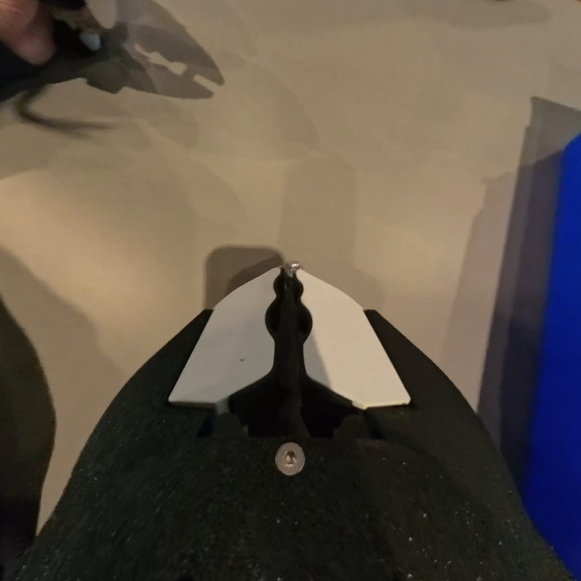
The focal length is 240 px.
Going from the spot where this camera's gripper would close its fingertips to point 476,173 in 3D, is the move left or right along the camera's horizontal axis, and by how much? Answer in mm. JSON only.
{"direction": "right", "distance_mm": 139}

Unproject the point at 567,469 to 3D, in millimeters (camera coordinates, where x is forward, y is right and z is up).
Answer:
(113, 128, -83)

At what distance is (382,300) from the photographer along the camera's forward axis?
0.15 metres

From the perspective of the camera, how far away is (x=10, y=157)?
160mm

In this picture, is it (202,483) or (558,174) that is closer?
(202,483)

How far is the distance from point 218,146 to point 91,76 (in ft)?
0.37

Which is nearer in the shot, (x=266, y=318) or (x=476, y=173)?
(x=266, y=318)

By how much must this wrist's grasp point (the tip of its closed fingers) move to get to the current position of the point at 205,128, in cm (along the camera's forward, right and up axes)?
(3.4, -6.2, 10.8)

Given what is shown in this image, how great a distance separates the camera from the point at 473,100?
7.88 inches

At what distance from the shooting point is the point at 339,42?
0.21 m

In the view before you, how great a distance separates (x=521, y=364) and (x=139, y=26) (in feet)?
1.22

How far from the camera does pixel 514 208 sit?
17.5 cm

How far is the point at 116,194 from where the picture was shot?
0.16 metres

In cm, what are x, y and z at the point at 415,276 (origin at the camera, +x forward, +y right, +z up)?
(15.7, 8.0, 0.9)

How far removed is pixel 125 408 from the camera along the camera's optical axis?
0.06m

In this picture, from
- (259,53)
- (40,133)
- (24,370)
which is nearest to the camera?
(24,370)

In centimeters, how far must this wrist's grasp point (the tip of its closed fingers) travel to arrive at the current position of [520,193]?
18.3

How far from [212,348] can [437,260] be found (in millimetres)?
152

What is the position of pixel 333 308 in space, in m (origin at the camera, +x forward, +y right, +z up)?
(0.095, 0.017, -0.007)

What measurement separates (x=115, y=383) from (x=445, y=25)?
38.5 centimetres

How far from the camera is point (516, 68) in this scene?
0.698 ft

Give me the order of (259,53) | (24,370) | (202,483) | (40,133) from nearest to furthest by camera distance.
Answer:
1. (202,483)
2. (24,370)
3. (40,133)
4. (259,53)

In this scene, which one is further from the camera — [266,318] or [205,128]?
[205,128]

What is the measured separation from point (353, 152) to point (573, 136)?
0.603 feet

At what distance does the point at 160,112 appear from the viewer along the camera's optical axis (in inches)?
6.99

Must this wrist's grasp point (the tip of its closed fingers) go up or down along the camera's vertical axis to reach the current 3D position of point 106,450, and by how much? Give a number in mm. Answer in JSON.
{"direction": "down", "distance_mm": 45}
